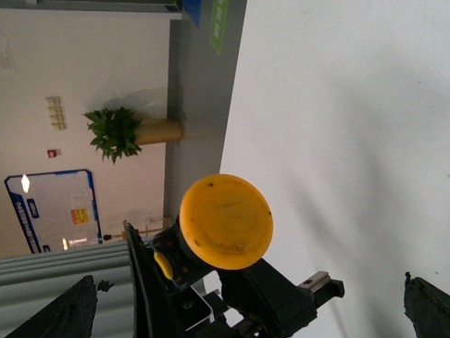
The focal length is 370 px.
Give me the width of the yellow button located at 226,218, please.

Close to 3.8 cm.

